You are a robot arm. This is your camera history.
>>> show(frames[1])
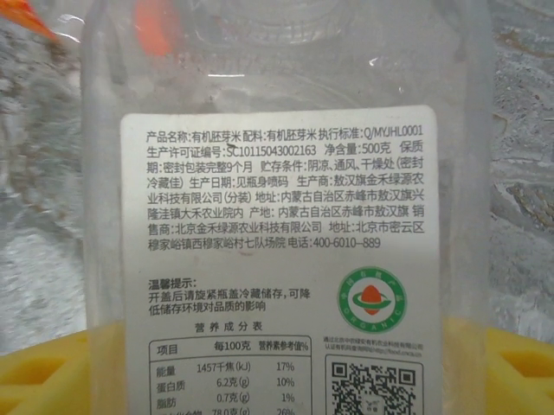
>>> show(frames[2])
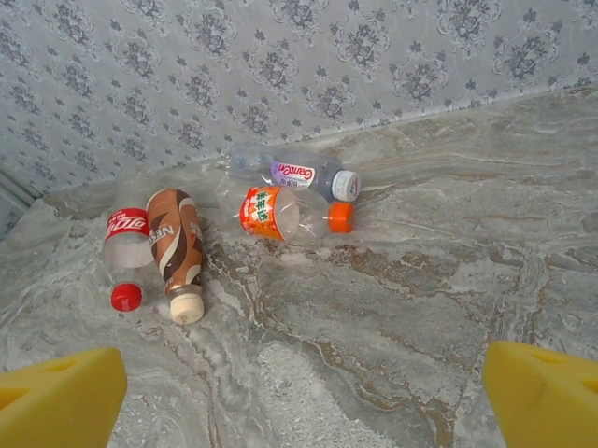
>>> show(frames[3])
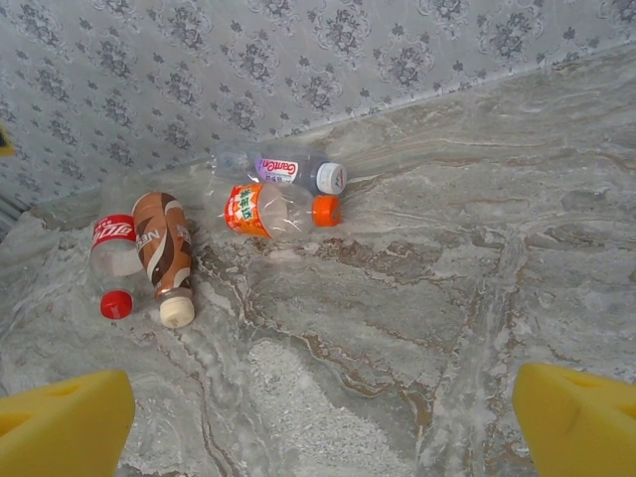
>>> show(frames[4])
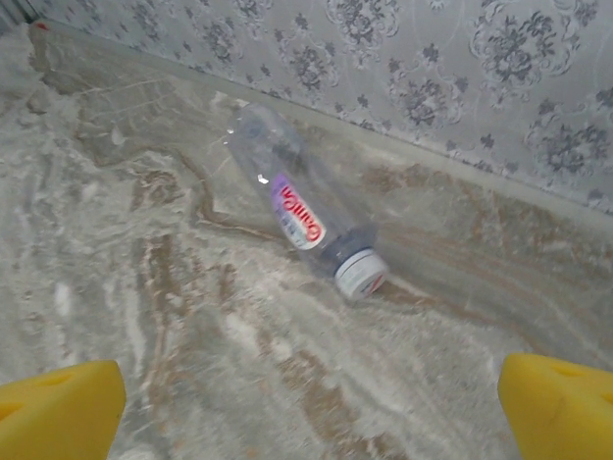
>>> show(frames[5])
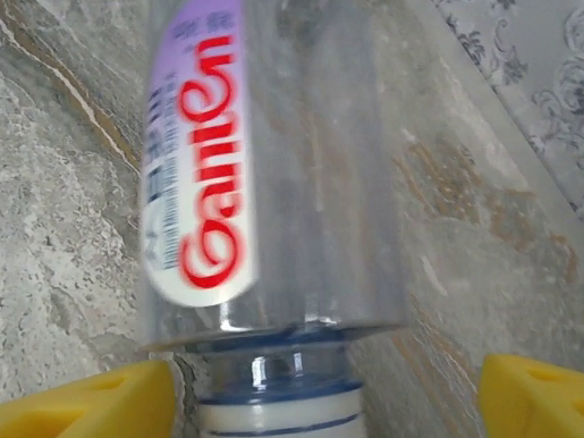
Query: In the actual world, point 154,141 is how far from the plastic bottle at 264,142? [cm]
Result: My estimate is 2.0 cm.
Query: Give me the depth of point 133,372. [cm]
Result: Maybe 8.6 cm.
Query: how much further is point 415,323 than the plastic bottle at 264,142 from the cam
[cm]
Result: Point 415,323 is farther by 5.2 cm.
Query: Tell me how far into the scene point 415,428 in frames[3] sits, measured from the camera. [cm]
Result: About 26.4 cm.
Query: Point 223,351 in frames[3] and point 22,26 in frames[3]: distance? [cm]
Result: About 46.7 cm.
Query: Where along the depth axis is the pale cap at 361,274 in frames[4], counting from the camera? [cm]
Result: Roughly 23.8 cm.
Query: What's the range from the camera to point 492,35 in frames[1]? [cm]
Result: The camera is 18.5 cm from point 492,35 in frames[1].
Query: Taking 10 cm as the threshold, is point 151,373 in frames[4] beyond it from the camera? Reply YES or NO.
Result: YES.
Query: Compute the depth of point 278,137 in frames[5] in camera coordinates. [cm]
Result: Somewhere near 8.2 cm.
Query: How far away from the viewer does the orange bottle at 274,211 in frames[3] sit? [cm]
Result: Approximately 37.8 cm.
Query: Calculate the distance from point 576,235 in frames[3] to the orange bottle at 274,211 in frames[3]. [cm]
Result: About 25.7 cm, straight-line.
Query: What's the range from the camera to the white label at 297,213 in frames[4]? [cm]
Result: Estimated at 25.6 cm.
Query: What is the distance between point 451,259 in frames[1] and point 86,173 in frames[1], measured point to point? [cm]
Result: They're about 20.0 cm apart.
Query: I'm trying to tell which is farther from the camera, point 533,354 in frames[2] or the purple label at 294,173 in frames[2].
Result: The more distant is the purple label at 294,173 in frames[2].
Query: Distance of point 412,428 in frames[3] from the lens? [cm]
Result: I'd say 26.5 cm.
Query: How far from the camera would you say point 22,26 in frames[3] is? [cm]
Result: It's 47.0 cm away.
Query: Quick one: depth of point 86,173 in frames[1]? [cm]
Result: The depth is 19.1 cm.
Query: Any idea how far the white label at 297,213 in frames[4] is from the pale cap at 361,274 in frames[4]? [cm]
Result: Roughly 5.8 cm.
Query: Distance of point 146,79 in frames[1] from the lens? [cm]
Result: It's roughly 19.5 cm from the lens.
